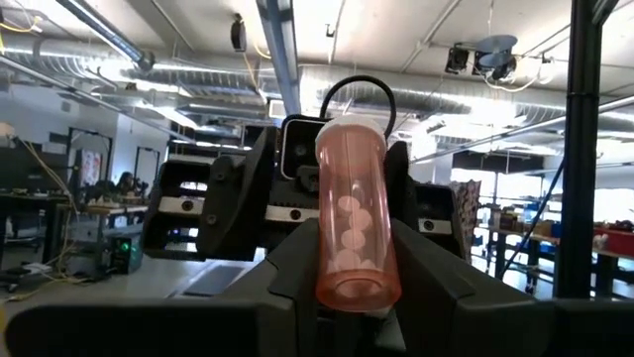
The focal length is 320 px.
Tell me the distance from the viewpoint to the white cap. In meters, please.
Looks like 0.12 metres.

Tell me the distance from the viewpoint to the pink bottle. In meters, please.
Looks like 0.08 metres.

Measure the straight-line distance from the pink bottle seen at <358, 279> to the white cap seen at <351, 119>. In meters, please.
About 0.06 metres, straight-line.

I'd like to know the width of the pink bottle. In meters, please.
About 0.02 metres, judging by the image.

